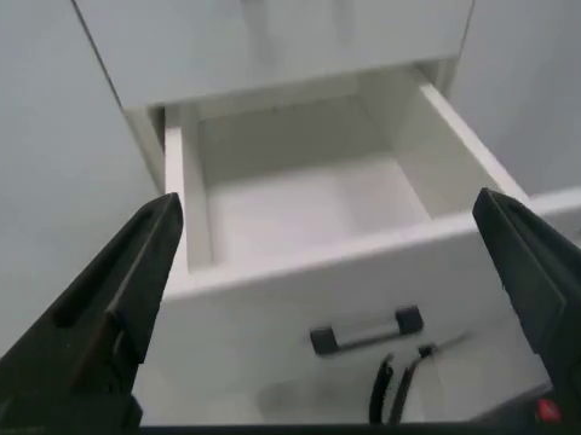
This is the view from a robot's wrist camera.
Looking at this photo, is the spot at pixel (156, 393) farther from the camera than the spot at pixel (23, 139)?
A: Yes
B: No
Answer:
A: Yes
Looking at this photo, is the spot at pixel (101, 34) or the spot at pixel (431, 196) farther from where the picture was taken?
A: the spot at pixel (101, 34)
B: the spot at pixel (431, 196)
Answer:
B: the spot at pixel (431, 196)
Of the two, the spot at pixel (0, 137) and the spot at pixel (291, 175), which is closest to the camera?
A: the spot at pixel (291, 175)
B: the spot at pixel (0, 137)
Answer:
B: the spot at pixel (0, 137)
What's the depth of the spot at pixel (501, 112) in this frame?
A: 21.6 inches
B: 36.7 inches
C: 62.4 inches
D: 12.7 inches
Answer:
A: 21.6 inches
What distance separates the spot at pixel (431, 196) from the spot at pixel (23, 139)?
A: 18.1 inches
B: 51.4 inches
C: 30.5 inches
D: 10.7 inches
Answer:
A: 18.1 inches
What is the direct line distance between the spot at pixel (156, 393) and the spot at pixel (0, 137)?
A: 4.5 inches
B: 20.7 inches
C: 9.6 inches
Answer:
B: 20.7 inches
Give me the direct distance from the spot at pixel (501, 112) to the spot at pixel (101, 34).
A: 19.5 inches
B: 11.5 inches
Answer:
A: 19.5 inches
